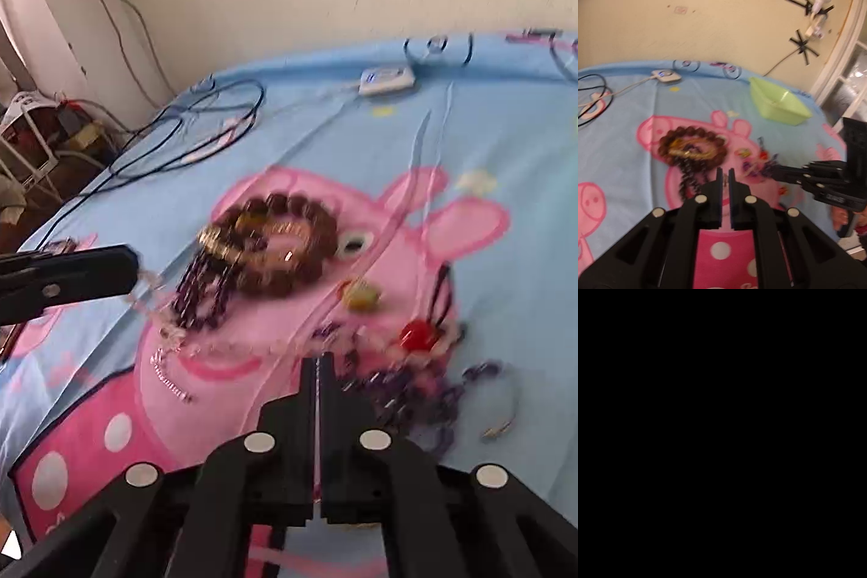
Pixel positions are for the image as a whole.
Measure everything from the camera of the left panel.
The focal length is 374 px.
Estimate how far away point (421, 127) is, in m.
0.286
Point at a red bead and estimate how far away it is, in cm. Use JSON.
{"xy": [414, 336], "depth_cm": 15.2}
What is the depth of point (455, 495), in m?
0.064
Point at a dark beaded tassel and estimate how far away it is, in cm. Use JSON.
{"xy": [203, 294], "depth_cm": 21.6}
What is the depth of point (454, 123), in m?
0.276
